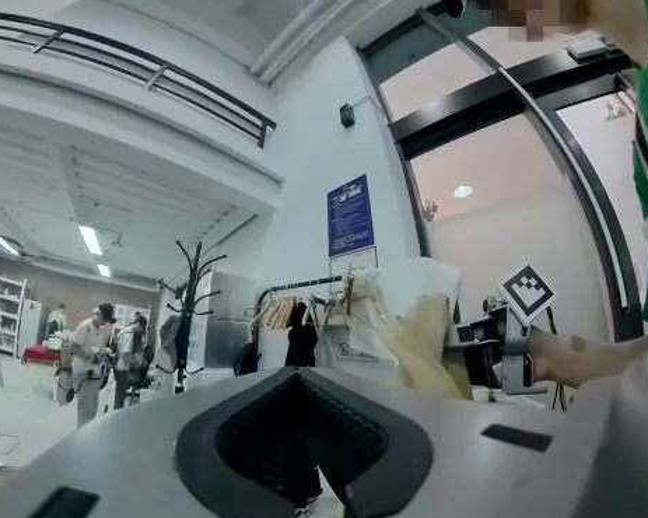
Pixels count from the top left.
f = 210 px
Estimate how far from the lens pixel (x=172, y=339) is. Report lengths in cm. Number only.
83.7
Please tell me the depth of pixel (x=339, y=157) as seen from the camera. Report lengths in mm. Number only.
1427
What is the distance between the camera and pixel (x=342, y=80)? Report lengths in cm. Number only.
165.6
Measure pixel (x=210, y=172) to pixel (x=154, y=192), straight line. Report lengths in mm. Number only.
1020
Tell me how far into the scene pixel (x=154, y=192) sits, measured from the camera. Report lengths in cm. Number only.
178.3
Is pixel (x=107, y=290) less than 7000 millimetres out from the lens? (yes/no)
yes
